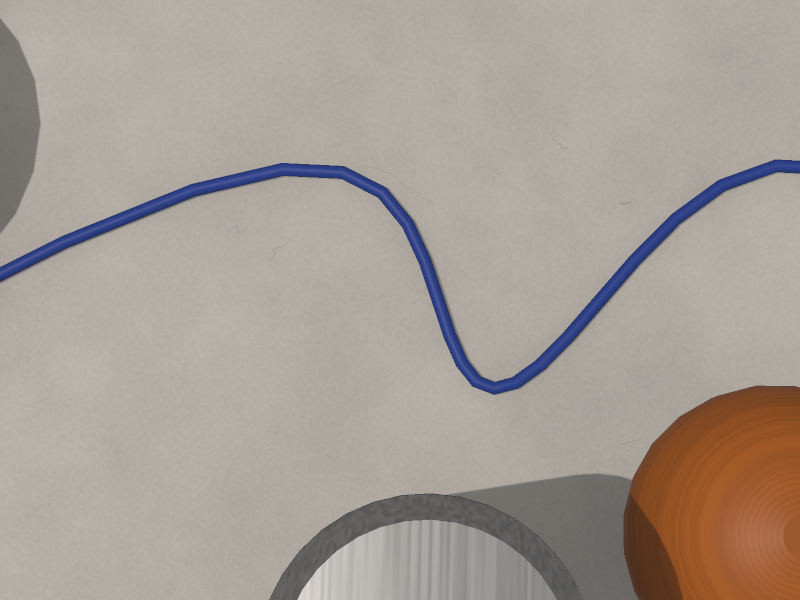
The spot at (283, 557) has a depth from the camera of 39 centimeters.
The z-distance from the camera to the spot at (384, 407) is 40 centimeters.
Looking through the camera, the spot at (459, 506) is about 27 centimeters away.
